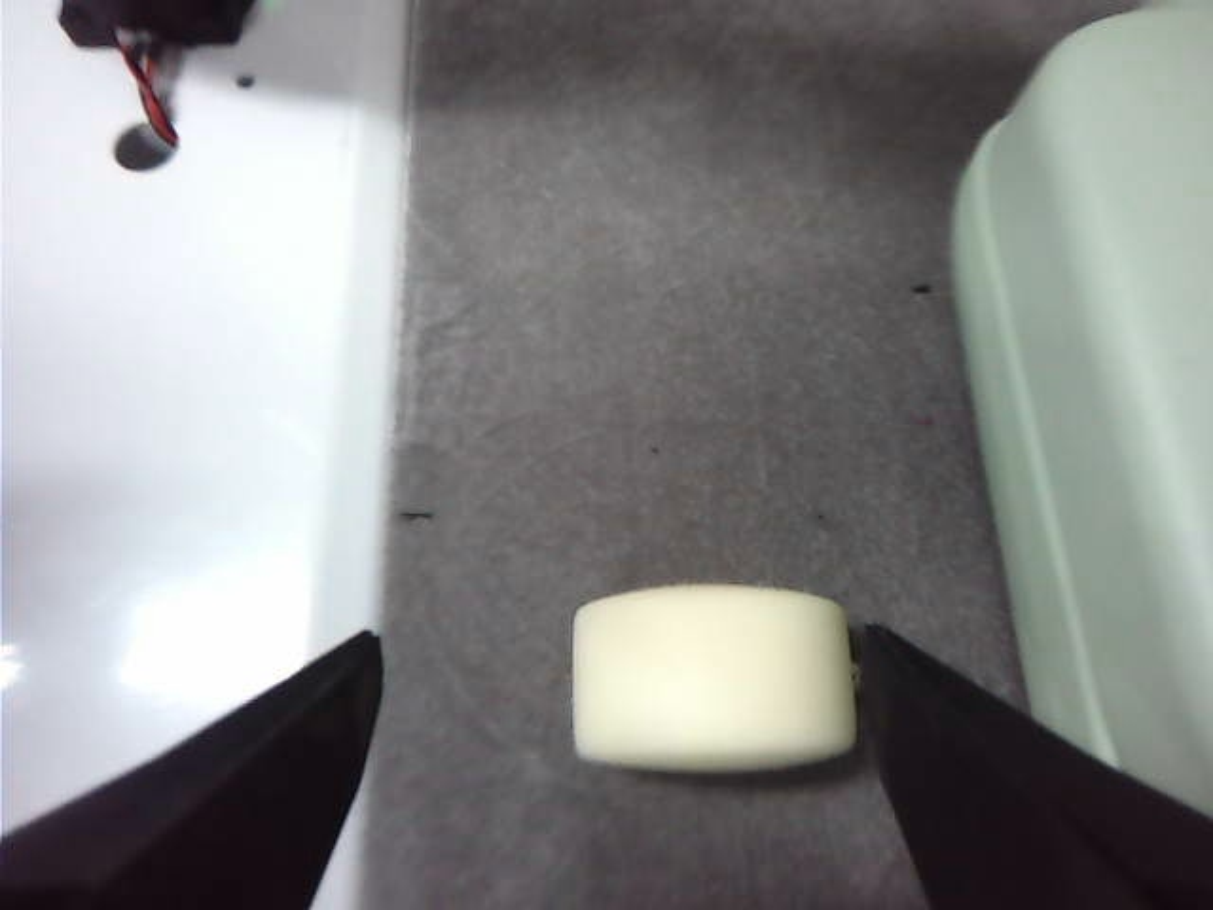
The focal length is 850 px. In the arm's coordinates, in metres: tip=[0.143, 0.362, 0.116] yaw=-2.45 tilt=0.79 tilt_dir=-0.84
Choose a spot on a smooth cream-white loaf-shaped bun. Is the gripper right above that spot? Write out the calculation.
Smooth cream-white loaf-shaped bun: at (711, 675)
Going straight down, the gripper lands at: (632, 709)
Error right in the image ≈ 0.016 m
Error up in the image ≈ 0.006 m
Image right, in the arm's axes = (cos(yaw), sin(yaw)) = (cos(-2.45), sin(-2.45)) = (-0.770, -0.638)
Image up, in the arm's axes = (-sin(yaw), cos(yaw)) = (0.638, -0.770)
Move = error right × image right + error up × image up = 0.016 × (-0.770, -0.638) + 0.006 × (0.638, -0.770) = (-0.008, -0.015) m
Target = tip + move = (0.143, 0.362) + (-0.008, -0.015) = (0.135, 0.347) m
Distance to move = √((-0.008)² + (-0.015)²) = 0.017 m
Lined up (within 0.02 m)? 0.017 < 0.02, so yes
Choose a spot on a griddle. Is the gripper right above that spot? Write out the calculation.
Griddle: at (1109, 380)
Going straight down, the gripper lands at: (632, 709)
Error right in the image ≈ 0.082 m
Error up in the image ≈ 0.049 m
Image right, in the arm's axes = (cos(yaw), sin(yaw)) = (cos(-2.45), sin(-2.45)) = (-0.770, -0.638)
Image up, in the arm's axes = (-sin(yaw), cos(yaw)) = (0.638, -0.770)
Move = error right × image right + error up × image up = 0.082 × (-0.770, -0.638) + 0.049 × (0.638, -0.770) = (-0.032, -0.090) m
Target = tip + move = (0.143, 0.362) + (-0.032, -0.090) = (0.111, 0.272) m
Distance to move = √((-0.032)² + (-0.090)²) = 0.096 m
Lined up (within 0.02 m)? 0.096 ≥ 0.02, so no
